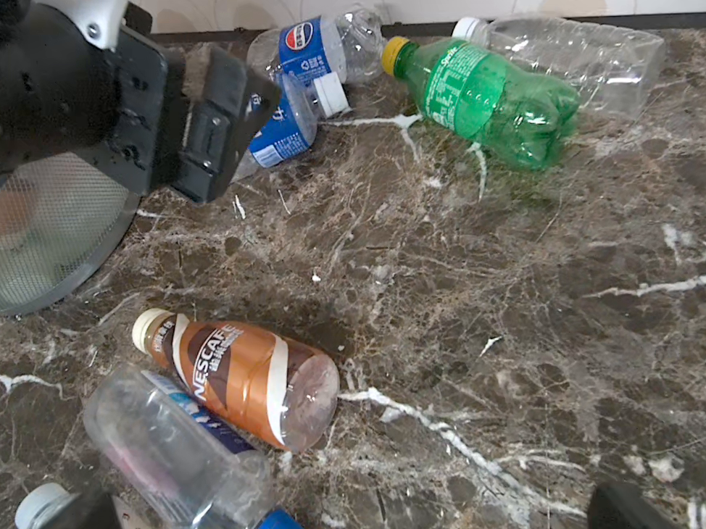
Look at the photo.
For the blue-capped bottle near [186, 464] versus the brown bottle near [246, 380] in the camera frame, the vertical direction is down.
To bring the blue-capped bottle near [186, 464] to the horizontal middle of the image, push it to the right.
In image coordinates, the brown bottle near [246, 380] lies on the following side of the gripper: left.
